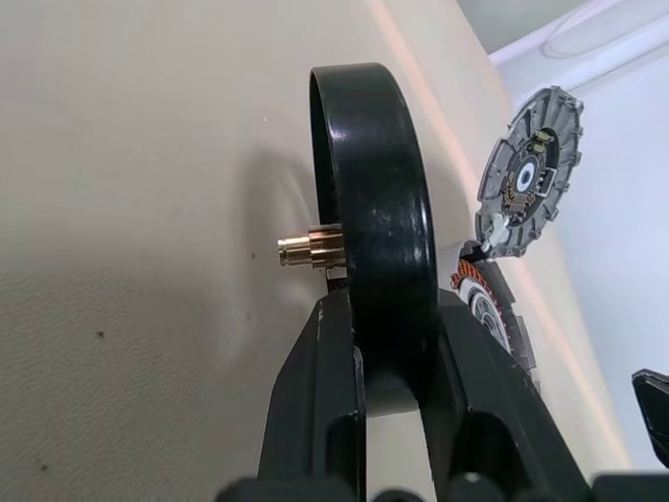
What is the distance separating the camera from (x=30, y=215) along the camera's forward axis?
0.079 meters

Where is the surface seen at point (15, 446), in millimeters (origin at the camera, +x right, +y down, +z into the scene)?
(-55, 33, 68)

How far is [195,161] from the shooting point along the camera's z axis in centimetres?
11.4

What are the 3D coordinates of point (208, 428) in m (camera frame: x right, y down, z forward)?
(-0.031, 0.041, 0.095)

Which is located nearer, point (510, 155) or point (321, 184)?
point (321, 184)

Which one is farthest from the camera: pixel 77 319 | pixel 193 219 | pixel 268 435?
pixel 193 219

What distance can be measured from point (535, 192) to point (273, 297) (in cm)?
17.2

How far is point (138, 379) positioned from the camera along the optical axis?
87 millimetres

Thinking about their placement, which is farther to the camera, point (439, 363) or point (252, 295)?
point (252, 295)

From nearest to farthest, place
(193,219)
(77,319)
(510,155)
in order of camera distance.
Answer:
(77,319) < (193,219) < (510,155)

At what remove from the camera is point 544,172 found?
0.225m

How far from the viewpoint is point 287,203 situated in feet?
0.466

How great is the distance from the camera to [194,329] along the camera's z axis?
100mm

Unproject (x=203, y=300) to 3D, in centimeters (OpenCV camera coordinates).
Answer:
(-3.5, 1.2, 10.4)

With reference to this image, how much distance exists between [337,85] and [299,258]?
41 mm

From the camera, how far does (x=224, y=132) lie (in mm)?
126

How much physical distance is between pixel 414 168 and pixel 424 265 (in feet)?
0.058

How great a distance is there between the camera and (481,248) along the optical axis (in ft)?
0.686

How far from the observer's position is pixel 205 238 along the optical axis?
0.110 m

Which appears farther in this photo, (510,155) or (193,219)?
(510,155)

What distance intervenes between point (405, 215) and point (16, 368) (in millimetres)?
74
